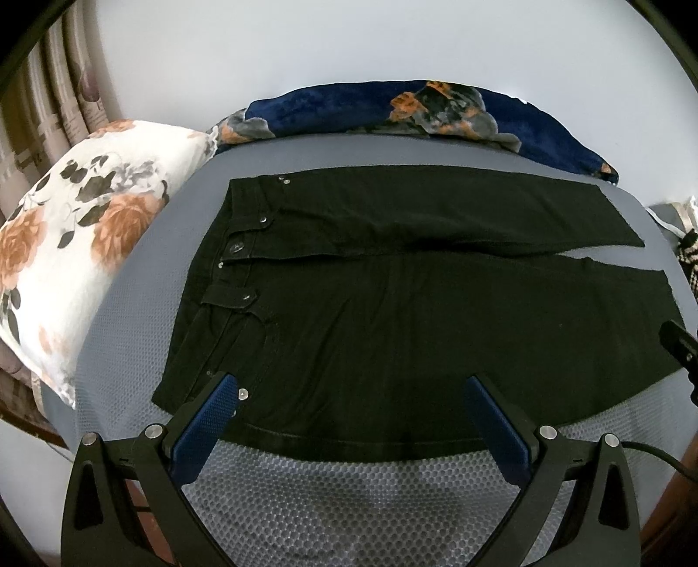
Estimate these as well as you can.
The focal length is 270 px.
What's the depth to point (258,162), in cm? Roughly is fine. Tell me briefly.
Roughly 45 centimetres.
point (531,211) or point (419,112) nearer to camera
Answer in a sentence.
Point (531,211) is nearer.
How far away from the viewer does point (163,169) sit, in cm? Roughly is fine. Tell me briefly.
40 centimetres.
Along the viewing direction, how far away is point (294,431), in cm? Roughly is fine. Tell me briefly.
18 centimetres.
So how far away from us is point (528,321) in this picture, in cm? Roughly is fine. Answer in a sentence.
The camera is 23 centimetres from point (528,321).
